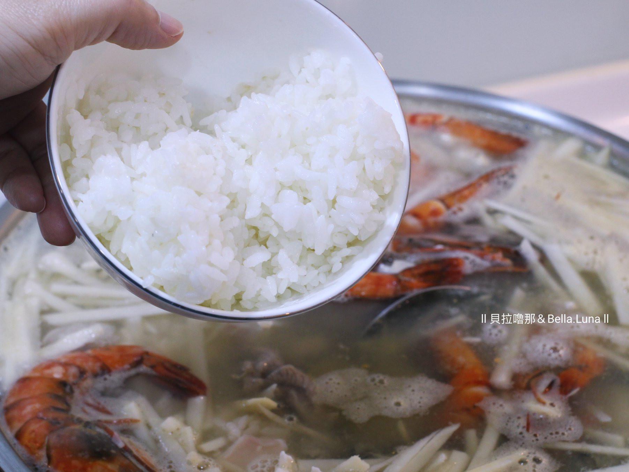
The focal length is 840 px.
1. Along the viewing direction, how far away is the cooked white rice? A rough figure will do.
Along the camera's viewing axis, the cooked white rice is 26 cm out.
2. How far away from the viewer does the bamboo shoot strip at [102, 314] sit? A rough figure will do.
The bamboo shoot strip at [102, 314] has a depth from the camera of 33 cm.
3. What's the 3D distance the cooked white rice at [233, 182] to the bamboo shoot strip at [102, 314]? A rough figure will do.
Between the cooked white rice at [233, 182] and the bamboo shoot strip at [102, 314], the distance is 10 cm.
4. Give the depth of point [182, 188] relative to the camera. A rough figure will do.
Point [182, 188] appears at a camera distance of 25 cm.
5. Tell me the distance from the camera to point [511, 329]. A rough figure will do.
Judging by eye, point [511, 329] is 34 cm from the camera.
